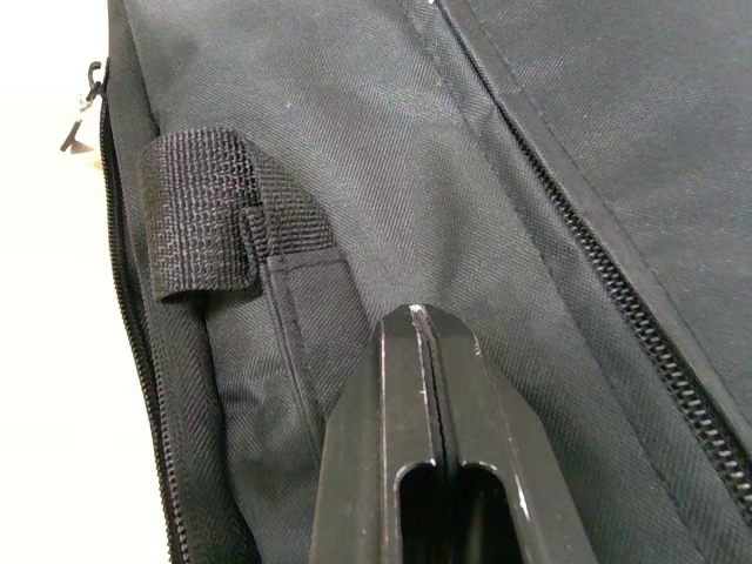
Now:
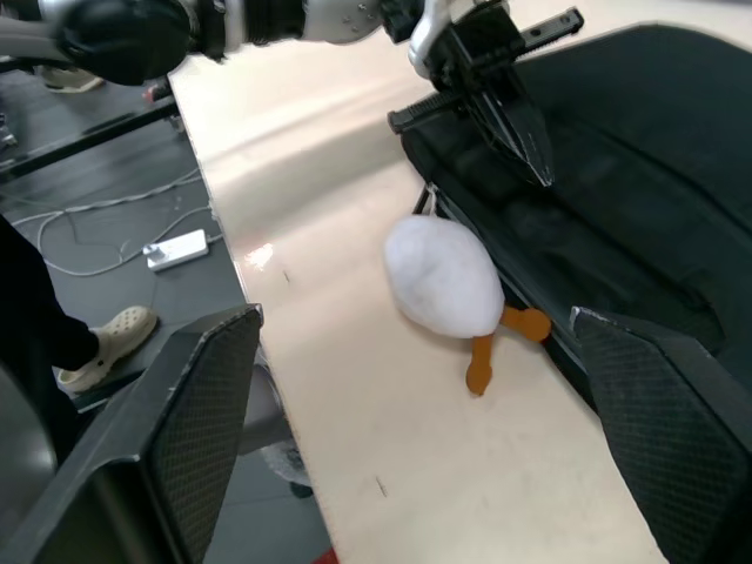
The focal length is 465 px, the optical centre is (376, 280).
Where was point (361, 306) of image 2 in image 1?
out of view
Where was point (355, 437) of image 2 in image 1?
out of view
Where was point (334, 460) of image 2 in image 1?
out of view
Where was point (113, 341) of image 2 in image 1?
out of view
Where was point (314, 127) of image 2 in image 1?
out of view
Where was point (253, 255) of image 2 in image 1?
out of view
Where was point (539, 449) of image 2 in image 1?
out of view
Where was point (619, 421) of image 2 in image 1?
on the gripper
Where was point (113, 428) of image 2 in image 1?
on the gripper
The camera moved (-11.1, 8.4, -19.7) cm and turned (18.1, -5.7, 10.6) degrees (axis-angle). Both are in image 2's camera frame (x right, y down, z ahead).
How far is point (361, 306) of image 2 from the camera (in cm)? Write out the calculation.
Same point in image 1: out of view, so can't triangulate
Depth ≈ 29.8 cm
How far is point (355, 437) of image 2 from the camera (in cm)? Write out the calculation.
Same point in image 1: out of view, so can't triangulate
Depth ≈ 24.8 cm
